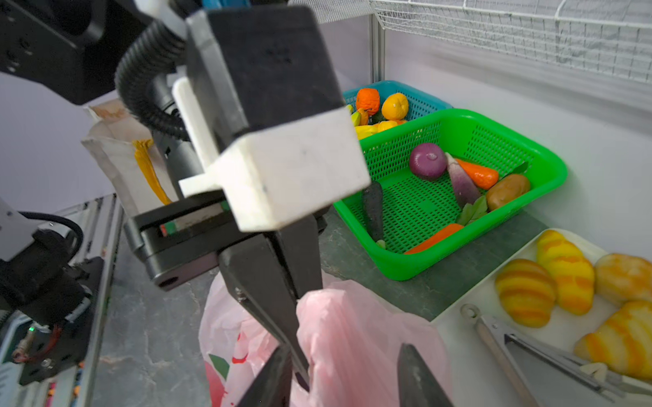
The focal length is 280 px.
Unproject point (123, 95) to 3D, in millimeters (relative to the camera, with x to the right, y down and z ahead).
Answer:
(-73, -37, 105)

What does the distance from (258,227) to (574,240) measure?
54.0 centimetres

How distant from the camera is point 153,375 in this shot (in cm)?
37.4

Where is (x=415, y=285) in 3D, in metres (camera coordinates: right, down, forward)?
(0.136, 0.116, 0.410)

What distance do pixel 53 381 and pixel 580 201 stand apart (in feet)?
2.67

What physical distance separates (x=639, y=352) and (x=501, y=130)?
0.36 meters

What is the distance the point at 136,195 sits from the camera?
1.478 feet

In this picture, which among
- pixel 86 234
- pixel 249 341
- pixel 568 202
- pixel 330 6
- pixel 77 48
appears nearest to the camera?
pixel 77 48

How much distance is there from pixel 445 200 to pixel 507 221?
108mm

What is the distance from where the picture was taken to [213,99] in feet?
0.20

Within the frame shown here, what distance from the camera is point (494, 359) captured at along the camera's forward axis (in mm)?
317

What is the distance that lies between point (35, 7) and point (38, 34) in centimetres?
1.1

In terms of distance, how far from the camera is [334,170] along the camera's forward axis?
0.07 metres

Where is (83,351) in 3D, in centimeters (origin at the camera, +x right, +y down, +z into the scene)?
(-33.4, 19.3, 40.6)

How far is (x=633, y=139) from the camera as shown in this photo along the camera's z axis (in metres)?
0.35

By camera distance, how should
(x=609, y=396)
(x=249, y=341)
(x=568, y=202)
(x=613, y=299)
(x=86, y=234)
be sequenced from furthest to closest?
(x=86, y=234)
(x=568, y=202)
(x=613, y=299)
(x=609, y=396)
(x=249, y=341)

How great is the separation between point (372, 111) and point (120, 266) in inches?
24.63

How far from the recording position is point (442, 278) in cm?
41.2

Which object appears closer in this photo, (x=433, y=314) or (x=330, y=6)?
(x=433, y=314)

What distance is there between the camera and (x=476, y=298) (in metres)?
0.37

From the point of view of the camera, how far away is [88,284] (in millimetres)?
498

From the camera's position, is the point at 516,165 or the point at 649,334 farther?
the point at 516,165

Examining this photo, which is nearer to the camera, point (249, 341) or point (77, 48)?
point (77, 48)
